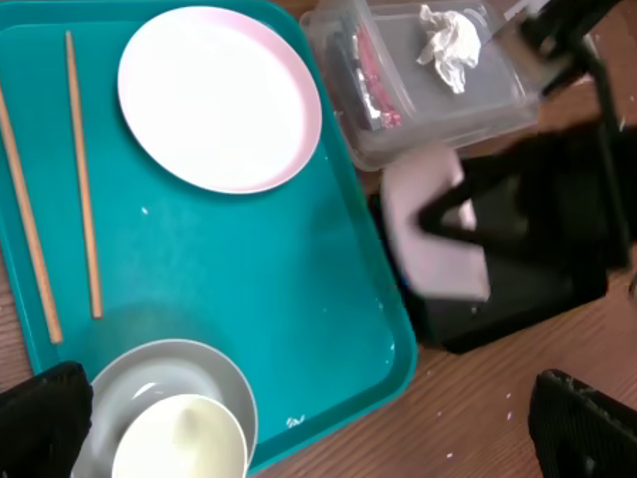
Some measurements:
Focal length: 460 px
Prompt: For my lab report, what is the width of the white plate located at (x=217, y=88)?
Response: 18.4cm.

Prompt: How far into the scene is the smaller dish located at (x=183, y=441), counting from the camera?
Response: 26.7cm.

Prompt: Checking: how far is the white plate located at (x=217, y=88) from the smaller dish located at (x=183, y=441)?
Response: 30.1cm.

